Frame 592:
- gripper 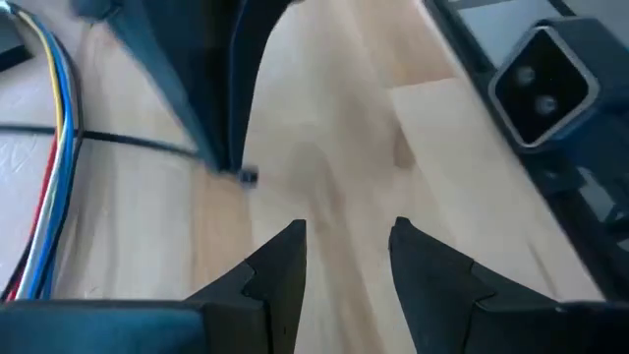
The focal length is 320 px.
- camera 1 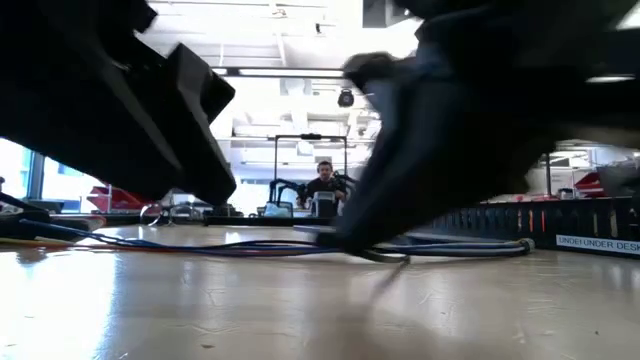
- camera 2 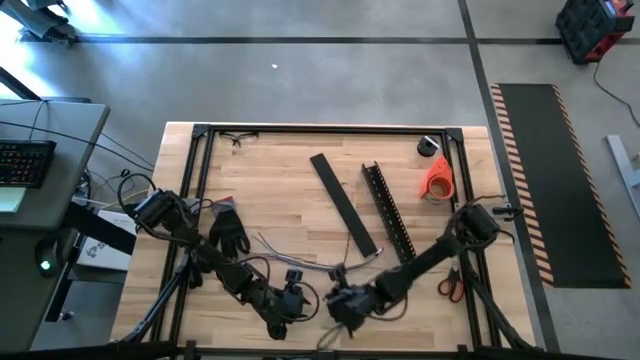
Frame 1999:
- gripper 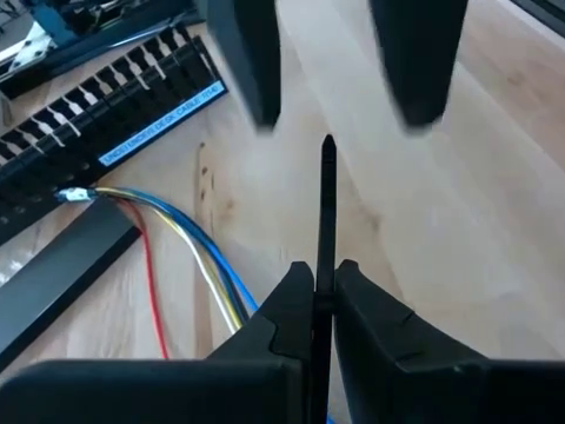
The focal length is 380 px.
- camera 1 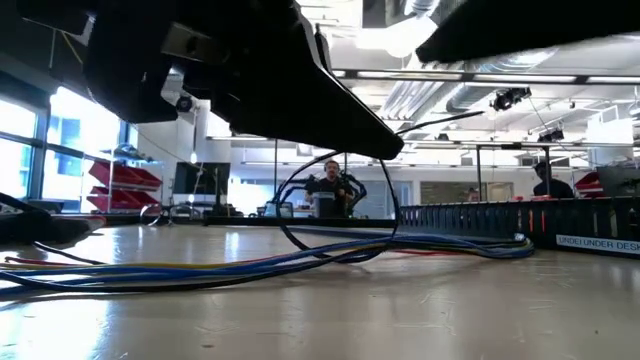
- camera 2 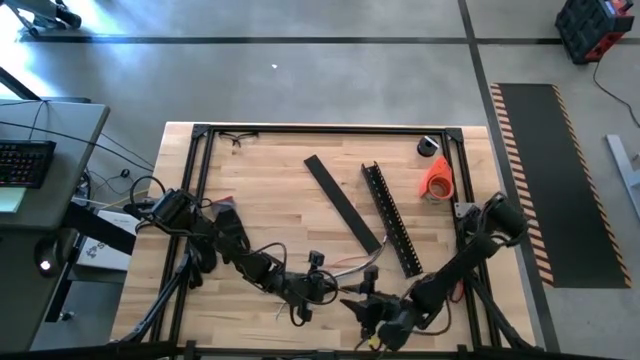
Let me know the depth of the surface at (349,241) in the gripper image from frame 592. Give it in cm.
Approximately 14.7cm

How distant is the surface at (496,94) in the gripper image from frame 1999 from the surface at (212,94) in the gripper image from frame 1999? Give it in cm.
Approximately 19.5cm

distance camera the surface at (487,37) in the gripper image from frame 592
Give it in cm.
Approximately 20.9cm

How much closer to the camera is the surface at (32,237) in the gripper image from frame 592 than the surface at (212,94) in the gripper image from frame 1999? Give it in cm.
14.8cm

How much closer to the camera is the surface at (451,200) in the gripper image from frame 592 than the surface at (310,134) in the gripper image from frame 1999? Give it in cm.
8.6cm

